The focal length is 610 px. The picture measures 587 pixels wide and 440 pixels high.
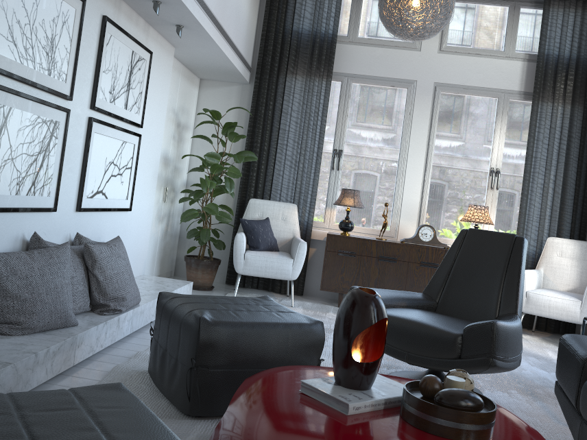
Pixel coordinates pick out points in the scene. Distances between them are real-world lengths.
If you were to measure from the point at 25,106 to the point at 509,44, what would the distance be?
4.35 m

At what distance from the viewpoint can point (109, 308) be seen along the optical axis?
10.2 ft

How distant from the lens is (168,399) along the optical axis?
241 centimetres

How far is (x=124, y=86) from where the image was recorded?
144 inches

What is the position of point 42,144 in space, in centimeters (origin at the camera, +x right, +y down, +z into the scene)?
(-118, -35, 281)

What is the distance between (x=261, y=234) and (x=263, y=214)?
0.36m

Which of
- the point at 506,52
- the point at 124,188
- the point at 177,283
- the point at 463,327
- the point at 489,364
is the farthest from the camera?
the point at 506,52

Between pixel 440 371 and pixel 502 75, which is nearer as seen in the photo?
pixel 440 371

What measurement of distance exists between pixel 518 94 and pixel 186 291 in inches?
134

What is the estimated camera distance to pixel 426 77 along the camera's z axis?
18.1 ft

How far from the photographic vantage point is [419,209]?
18.2 feet

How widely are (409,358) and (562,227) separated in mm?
3052

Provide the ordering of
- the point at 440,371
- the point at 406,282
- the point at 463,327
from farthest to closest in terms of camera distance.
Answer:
the point at 406,282 → the point at 440,371 → the point at 463,327

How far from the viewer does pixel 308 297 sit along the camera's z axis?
5557mm

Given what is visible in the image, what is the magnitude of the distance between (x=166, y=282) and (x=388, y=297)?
1821mm

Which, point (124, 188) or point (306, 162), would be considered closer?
point (124, 188)

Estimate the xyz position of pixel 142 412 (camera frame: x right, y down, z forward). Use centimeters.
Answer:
(-31, 40, 129)

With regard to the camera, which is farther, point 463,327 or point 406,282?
point 406,282

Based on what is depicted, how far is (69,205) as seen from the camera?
3213mm

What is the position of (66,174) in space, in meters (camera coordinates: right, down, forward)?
(-1.18, -0.24, 3.13)

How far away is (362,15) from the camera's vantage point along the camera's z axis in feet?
18.3

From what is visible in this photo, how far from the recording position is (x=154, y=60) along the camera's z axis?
4.16 m

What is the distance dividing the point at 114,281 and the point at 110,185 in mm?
761
